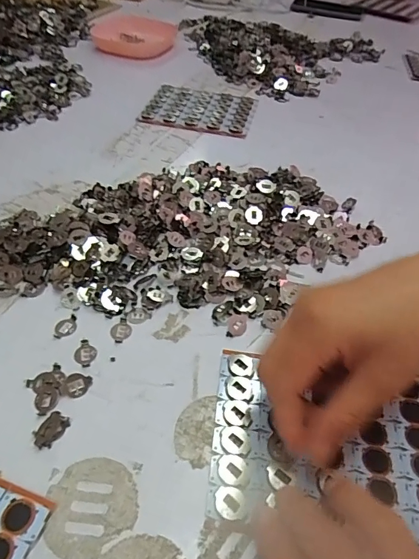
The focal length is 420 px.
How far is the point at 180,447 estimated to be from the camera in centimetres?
26.7

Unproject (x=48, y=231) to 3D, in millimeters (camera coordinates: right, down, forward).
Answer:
(-148, -44, 383)

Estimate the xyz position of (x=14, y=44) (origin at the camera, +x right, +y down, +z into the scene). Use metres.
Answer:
(-0.325, -0.392, 0.697)

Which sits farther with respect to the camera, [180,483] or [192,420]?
[192,420]

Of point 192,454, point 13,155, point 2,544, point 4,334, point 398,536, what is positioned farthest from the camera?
point 13,155

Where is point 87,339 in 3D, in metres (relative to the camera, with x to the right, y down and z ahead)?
(-0.093, 0.046, 0.319)

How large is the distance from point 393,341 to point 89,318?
0.738 feet

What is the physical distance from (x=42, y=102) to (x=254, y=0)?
663 millimetres

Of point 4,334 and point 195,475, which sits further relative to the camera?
point 4,334

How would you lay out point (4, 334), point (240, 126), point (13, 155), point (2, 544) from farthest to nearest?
point (240, 126) → point (13, 155) → point (4, 334) → point (2, 544)

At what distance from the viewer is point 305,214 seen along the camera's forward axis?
0.421 metres

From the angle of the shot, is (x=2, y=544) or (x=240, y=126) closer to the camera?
(x=2, y=544)

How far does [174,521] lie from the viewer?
0.240m

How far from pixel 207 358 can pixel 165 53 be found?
63.8cm

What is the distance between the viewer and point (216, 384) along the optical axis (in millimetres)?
297

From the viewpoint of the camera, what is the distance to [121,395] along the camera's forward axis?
0.291 meters

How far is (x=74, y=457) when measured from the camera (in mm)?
261

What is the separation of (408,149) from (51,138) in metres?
0.477

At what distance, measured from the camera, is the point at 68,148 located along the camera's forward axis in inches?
19.90

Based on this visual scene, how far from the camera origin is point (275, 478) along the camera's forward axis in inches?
9.97

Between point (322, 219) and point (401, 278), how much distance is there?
20.0cm

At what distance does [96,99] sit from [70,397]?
18.44 inches

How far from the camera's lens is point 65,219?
39.1 centimetres
